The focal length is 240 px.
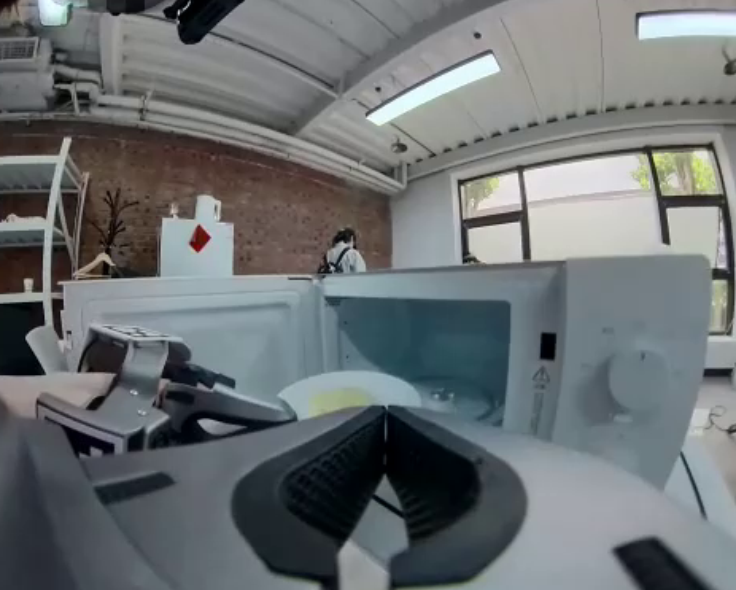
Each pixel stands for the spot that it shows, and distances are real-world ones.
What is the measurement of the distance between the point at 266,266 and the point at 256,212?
1.787ft

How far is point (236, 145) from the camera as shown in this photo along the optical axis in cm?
196.7

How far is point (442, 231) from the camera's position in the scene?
299.1 centimetres

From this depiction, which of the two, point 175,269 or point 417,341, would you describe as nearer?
point 417,341

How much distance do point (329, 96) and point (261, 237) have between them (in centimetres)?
145.0

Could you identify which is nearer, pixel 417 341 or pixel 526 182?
pixel 417 341

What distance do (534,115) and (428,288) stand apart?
9.437ft

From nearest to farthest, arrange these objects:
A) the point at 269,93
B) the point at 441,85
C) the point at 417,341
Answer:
the point at 417,341 → the point at 441,85 → the point at 269,93

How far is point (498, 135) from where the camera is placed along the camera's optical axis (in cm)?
221.6

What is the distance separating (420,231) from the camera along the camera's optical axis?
126.96 inches

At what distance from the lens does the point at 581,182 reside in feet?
6.18

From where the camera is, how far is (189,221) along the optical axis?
4.404 ft

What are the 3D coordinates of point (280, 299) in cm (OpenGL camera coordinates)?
(-11.7, -0.7, -31.3)

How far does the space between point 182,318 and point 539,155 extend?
319.8cm

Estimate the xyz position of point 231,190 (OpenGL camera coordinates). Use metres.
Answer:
(-1.301, 0.977, -2.006)

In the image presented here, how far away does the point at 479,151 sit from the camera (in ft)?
7.92

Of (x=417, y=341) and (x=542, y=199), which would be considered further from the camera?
(x=542, y=199)

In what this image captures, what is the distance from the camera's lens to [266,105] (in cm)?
183.0

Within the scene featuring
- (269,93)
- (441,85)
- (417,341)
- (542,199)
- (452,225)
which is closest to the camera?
(417,341)

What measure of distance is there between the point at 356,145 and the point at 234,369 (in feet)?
9.91

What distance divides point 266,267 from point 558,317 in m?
2.46

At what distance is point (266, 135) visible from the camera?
1.85 meters

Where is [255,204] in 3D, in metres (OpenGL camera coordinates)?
(-1.123, 0.886, -2.182)
